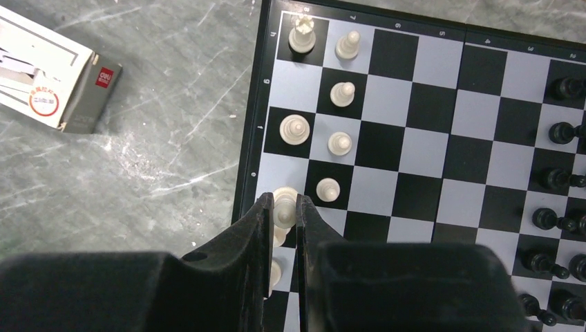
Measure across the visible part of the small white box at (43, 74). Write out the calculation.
True size ~ 5.2 cm
Opposite edges: (25, 114), (62, 36)
Size in pixels = sqrt((62 - 25)**2 + (114 - 36)**2) = 86 px
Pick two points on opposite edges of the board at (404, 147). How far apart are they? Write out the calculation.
True size ~ 21.5 cm
Opposite edges: (245, 120), (542, 172)
Size in pixels = sqrt((542 - 245)**2 + (172 - 120)**2) = 302 px
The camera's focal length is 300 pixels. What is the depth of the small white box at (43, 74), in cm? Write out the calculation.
Distance = focal length * true size / size in pixels = 300 * 5.2 / 86 = 18.1 cm
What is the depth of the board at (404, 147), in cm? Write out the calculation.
Distance = focal length * true size / size in pixels = 300 * 21.5 / 302 = 21.4 cm
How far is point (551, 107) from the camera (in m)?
0.212
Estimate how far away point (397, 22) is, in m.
0.204
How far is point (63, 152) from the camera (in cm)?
21.5
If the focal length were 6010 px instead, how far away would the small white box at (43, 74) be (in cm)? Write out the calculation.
Distance = focal length * true size / size in pixels = 6010 * 5.2 / 86 = 363.4 cm
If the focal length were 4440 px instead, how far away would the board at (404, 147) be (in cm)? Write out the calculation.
Distance = focal length * true size / size in pixels = 4440 * 21.5 / 302 = 316.1 cm
